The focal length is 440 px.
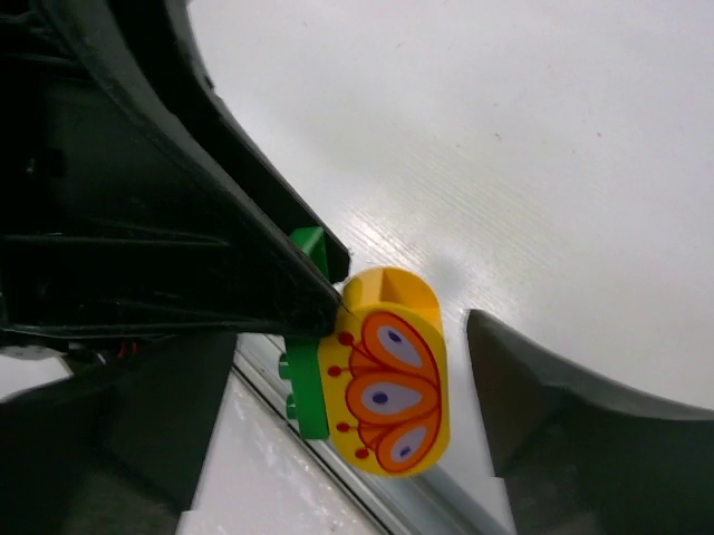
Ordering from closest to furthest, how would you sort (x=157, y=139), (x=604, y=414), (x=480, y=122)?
(x=604, y=414) → (x=157, y=139) → (x=480, y=122)

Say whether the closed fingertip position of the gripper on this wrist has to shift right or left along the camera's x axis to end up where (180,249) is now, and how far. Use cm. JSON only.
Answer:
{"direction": "left", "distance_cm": 3.9}

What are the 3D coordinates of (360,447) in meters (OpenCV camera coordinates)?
(-0.002, 0.052, 0.125)

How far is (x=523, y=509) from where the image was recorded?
3.81 inches

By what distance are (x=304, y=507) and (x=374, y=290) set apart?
0.289 metres

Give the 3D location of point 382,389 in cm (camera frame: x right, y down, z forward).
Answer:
(0.4, 3.4, 11.9)

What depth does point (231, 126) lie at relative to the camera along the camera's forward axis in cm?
14.1

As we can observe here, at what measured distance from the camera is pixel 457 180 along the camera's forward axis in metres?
0.373

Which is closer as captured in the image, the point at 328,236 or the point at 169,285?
the point at 169,285

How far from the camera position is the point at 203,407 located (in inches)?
4.77

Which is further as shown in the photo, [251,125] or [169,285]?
[251,125]

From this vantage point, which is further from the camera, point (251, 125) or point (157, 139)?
point (251, 125)

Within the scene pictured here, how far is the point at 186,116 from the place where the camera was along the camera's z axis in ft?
0.452

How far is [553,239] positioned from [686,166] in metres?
0.108

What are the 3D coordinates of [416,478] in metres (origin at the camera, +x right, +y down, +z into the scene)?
(0.038, 0.162, 0.329)

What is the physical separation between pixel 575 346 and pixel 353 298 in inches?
9.87

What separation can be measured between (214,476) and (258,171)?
12.82 inches

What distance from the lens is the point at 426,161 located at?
0.387 m

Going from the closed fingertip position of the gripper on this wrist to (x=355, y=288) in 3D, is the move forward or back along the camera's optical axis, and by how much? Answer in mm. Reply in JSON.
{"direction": "back", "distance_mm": 19}

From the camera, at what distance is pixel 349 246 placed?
38.9cm

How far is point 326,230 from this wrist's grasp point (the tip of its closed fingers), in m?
0.032

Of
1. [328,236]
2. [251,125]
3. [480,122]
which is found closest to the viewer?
[328,236]

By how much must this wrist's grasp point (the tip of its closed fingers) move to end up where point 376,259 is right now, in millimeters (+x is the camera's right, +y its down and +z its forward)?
(14, -24, 230)

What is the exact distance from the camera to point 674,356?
0.961ft

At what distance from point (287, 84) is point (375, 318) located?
1.349 feet

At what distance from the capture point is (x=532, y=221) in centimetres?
34.5

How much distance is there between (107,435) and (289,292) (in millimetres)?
49
